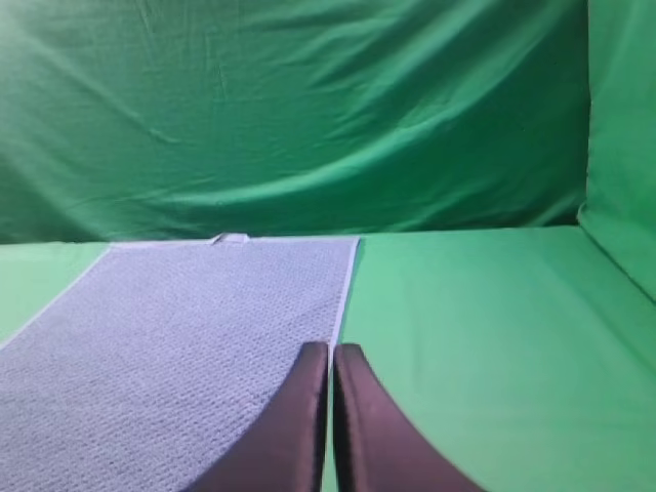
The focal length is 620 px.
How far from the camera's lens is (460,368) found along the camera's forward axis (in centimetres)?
56.3

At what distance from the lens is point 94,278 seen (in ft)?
2.580

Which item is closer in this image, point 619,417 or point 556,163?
point 619,417

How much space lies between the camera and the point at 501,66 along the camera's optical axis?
2.421 feet

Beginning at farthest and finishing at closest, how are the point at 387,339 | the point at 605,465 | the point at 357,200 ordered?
the point at 357,200 → the point at 387,339 → the point at 605,465

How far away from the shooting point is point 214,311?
69.6 centimetres

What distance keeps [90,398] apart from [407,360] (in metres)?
0.292

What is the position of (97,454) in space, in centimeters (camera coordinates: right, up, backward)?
(-17.4, -15.2, -50.1)

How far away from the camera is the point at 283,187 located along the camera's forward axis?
0.848 meters

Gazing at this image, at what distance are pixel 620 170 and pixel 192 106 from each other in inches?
20.27

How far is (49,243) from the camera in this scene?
0.926 m

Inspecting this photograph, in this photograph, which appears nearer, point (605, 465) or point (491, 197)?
point (605, 465)

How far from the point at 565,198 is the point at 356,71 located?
0.321 m

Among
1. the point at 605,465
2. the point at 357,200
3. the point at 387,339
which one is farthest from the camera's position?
the point at 357,200

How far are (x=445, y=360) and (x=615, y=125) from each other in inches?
12.63

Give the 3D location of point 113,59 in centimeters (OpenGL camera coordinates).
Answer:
(-25.6, 25.8, -79.3)

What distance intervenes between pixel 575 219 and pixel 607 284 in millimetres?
181

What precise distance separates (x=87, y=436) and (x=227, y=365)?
138 mm

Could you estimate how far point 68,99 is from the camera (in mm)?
827

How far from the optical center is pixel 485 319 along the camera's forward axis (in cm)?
63.1

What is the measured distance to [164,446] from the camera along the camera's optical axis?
19.92 inches

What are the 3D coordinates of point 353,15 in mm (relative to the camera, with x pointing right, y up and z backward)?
(42, 289, -730)
